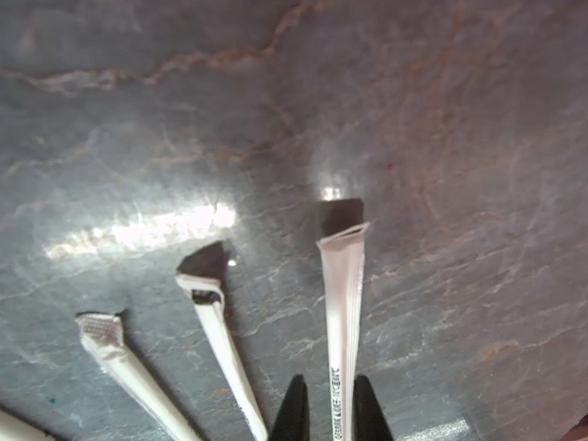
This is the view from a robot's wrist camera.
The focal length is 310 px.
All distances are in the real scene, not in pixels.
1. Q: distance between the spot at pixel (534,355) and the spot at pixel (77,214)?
22.1 cm
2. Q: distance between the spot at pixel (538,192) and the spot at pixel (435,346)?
8.2 cm
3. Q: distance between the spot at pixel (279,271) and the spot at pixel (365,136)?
4.7 cm
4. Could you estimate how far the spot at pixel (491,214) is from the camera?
9.5 cm
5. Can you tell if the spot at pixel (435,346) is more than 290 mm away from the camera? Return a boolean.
false
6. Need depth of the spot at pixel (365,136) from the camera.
7.5 cm
